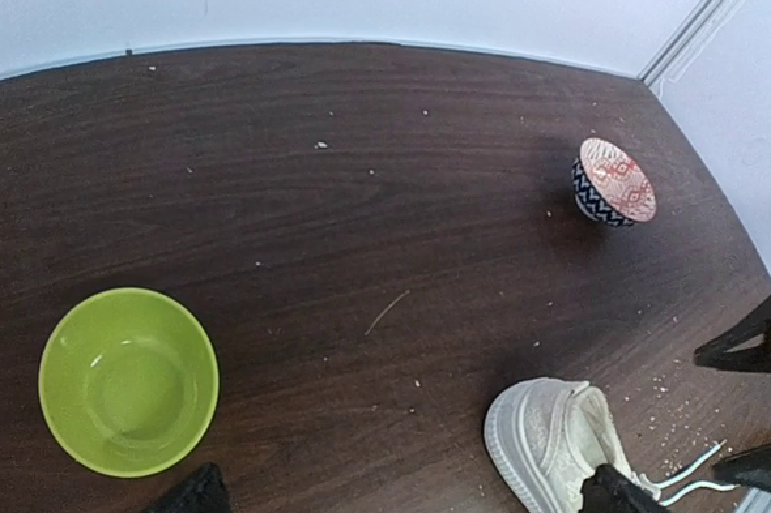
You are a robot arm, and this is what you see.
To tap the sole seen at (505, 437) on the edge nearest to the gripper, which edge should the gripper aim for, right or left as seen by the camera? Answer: left
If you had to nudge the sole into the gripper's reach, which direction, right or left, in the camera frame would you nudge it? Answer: left
